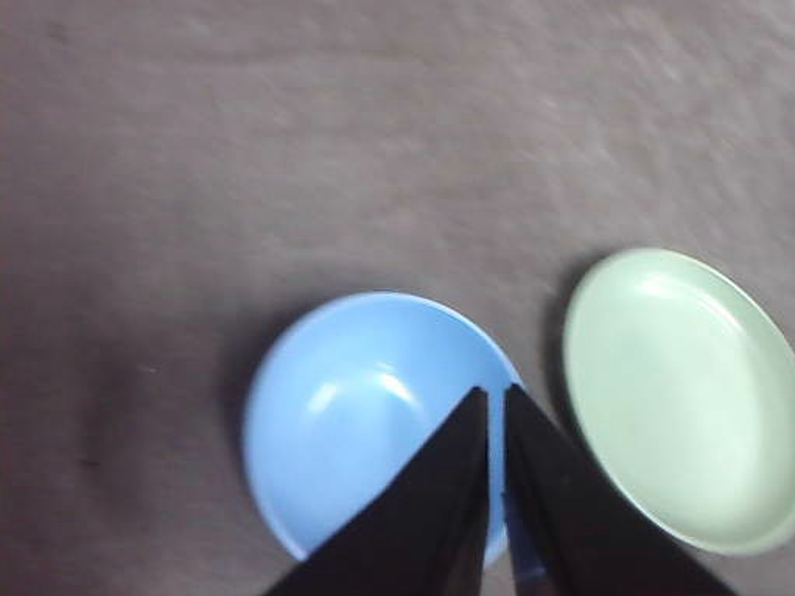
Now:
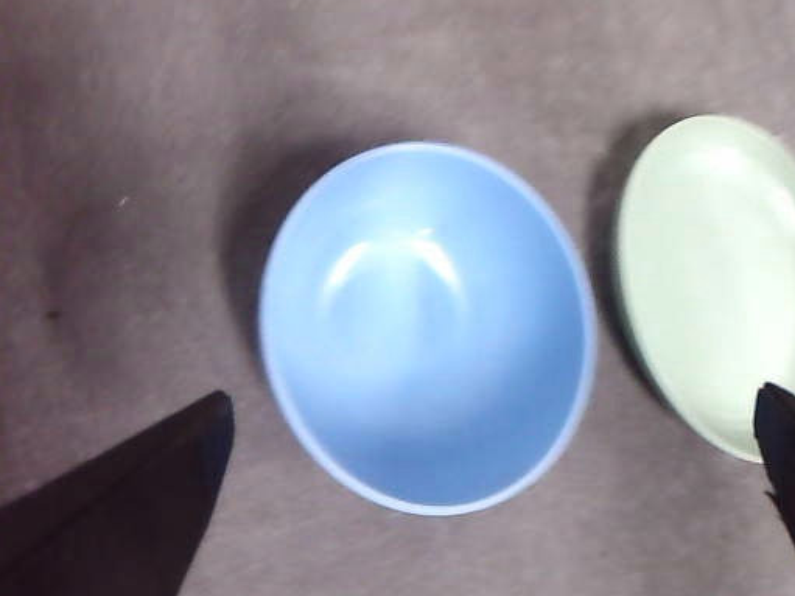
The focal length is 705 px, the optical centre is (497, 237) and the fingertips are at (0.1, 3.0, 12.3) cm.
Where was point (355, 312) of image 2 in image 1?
[332, 439]
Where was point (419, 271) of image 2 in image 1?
[386, 402]
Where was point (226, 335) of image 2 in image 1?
[229, 470]
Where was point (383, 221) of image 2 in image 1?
[353, 362]
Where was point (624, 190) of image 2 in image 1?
[567, 318]
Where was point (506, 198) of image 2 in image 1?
[457, 333]
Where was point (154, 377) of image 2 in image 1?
[170, 509]
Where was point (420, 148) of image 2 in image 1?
[380, 297]
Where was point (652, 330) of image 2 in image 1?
[603, 438]
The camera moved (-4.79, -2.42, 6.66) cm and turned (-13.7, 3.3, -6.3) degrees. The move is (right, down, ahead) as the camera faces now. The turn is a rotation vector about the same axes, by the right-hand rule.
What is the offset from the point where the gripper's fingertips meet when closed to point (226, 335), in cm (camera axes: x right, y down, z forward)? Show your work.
Same point in image 1: (229, 470)
Lens distortion: small
Without the rotation = (229, 470) rotated by (13.7, -3.3, 6.3) degrees = (180, 265)
Disparity in y = 265 - 335 = -70 px
Pixels from centre = 265 - 237 = 28 px
Depth = (focal length * move down - pixels from centre * move ahead) / disparity = (705 * (-2.42) - 28 * 6.66) / (-70) = (-1706.1 - 186.48) / (-70) = -1892.58 / (-70) = 27.0 cm
Right of the camera = (x - centre x) * depth / focal length = (226 - 497) * 27.0 / 705 = -10.4 cm
Down from the camera = (y - centre y) * depth / focal length = (335 - 237) * 27.0 / 705 = 3.8 cm
From the fingertips = (right, down, depth) - fingertips = (-10.4, 3.8, 27.0) - (0.1, 3.0, 12.3) = (-10.5, 0.8, 14.7) cm
Between the fingers? no
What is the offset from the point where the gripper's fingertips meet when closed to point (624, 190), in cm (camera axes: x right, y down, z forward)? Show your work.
Same point in image 1: (567, 318)
Lens distortion: small
Without the rotation = (567, 318) rotated by (13.7, -3.3, 6.3) degrees = (526, 154)
Disparity in x = 526 - 624 = -98 px
Pixels from centre = 526 - 497 = 29 px
Depth = (focal length * move right - pixels from centre * move ahead) / disparity = (705 * (-4.79) - 29 * 6.66) / (-98) = (-3376.95 - 193.14) / (-98) = -3570.09 / (-98) = 36.4 cm
Right of the camera = (x - centre x) * depth / focal length = (624 - 497) * 36.4 / 705 = 6.6 cm
Down from the camera = (y - centre y) * depth / focal length = (190 - 237) * 36.4 / 705 = -2.4 cm
From the fingertips = (right, down, depth) - fingertips = (6.6, -2.4, 36.4) - (0.1, 3.0, 12.3) = (6.5, -5.4, 24.1) cm
Between the fingers? no
